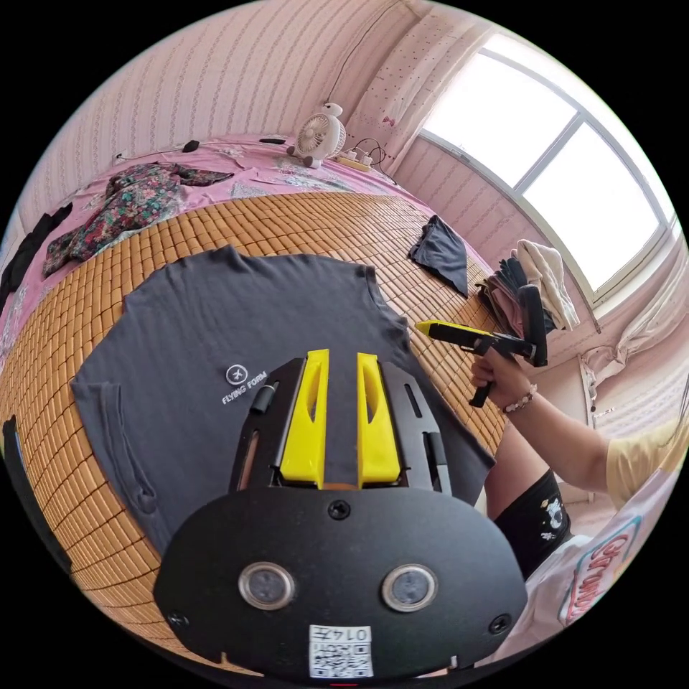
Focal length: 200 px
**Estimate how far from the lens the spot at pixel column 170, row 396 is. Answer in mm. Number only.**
211

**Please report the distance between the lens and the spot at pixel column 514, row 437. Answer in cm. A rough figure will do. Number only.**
41

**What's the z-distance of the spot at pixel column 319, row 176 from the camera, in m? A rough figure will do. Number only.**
0.71

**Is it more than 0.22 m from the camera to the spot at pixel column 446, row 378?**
Yes.

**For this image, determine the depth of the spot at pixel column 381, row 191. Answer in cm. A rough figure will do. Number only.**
86

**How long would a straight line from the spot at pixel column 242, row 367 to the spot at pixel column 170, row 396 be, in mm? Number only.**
116

